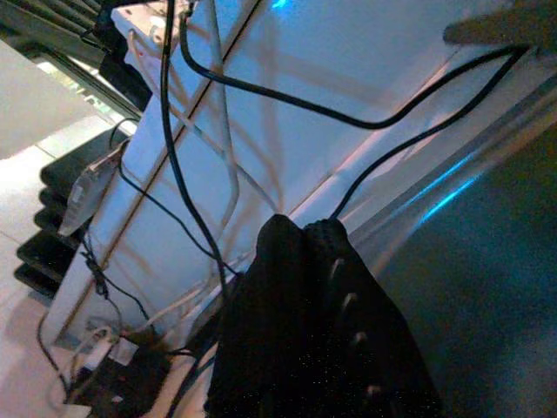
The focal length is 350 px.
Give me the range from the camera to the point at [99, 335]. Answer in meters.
Its depth is about 0.654 meters.
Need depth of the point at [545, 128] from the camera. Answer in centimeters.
It's 21.8 centimeters away.
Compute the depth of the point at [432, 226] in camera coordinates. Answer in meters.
0.263 meters.
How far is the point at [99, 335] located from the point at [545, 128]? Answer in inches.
It's about 28.9 inches.
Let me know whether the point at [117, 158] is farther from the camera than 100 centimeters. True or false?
false
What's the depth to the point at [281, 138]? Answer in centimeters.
The depth is 36.4 centimeters.
